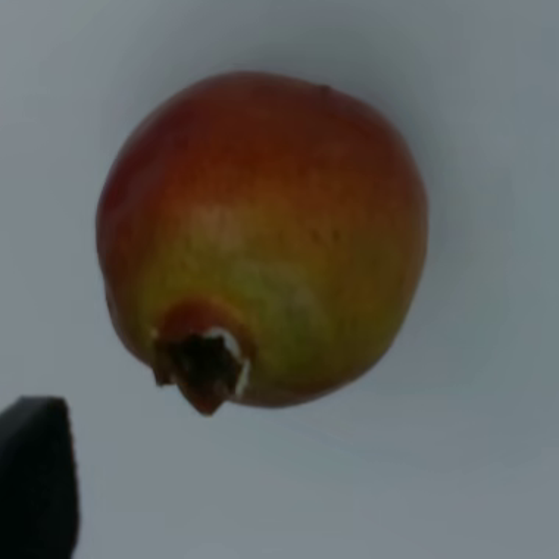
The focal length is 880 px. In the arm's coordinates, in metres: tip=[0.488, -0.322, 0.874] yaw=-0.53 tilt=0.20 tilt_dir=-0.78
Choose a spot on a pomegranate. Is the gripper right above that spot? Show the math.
Pomegranate: at (264, 239)
Spot straight below the gripper: (309, 224)
Offset right in the image ≈ -0.009 m
Offset up in the image ≈ -0.002 m
Image right, in the arm's axes = (cos(yaw), sin(yaw)) = (cos(-0.53), sin(-0.53)) = (0.863, -0.506)
Image up, in the arm's axes = (-sin(yaw), cos(yaw)) = (0.506, 0.863)
Move = offset right × image right + offset up × image up = -0.009 × (0.863, -0.506) + (-0.002) × (0.506, 0.863) = (-0.009, 0.003) m
New position = tip + move = (0.488, -0.322) + (-0.009, 0.003) = (0.479, -0.319) m
Length of the move = √((-0.009)² + 0.003²) = 0.009 m
Lined up (within 0.02 m)? 0.009 < 0.02, so yes
